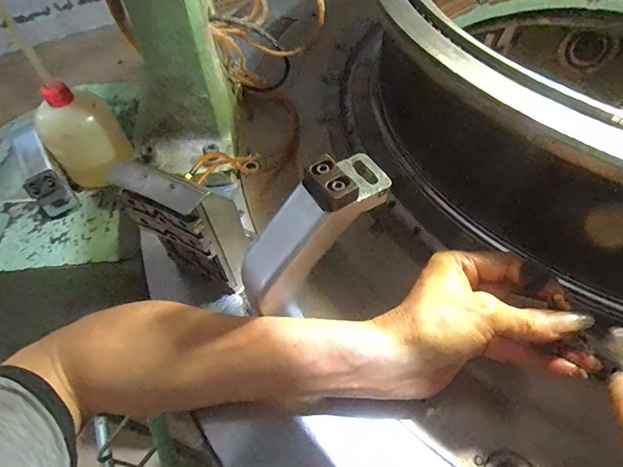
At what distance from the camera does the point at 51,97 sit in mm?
434

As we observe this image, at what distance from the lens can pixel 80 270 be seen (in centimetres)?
44.9

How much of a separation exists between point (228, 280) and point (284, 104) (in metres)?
0.28

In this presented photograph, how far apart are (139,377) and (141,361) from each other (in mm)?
11

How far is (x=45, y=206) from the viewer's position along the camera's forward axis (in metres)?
0.47

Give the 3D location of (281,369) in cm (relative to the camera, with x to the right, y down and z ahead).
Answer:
(-2.0, 9.1, 26.7)

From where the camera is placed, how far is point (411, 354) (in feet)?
0.80

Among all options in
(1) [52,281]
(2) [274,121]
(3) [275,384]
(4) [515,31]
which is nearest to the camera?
(3) [275,384]

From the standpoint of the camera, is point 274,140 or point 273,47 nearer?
point 273,47

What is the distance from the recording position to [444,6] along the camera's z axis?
2.080 ft

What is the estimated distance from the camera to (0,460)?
236mm

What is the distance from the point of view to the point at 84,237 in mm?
461

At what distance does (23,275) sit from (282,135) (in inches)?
13.79

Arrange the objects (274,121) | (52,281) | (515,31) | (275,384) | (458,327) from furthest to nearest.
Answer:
(515,31) > (274,121) > (52,281) > (275,384) > (458,327)

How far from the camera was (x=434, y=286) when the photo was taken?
0.27m

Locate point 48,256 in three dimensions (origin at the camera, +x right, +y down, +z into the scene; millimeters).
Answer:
(-293, 25, 441)

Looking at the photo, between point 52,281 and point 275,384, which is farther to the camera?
point 52,281

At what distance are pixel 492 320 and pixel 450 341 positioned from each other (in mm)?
29

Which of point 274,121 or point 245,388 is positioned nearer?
point 245,388

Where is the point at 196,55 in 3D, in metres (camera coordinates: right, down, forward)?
(-0.113, -0.175, 0.387)

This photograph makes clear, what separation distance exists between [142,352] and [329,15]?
2.052 ft

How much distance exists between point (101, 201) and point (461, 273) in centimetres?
42.5

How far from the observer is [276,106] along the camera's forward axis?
0.53 m
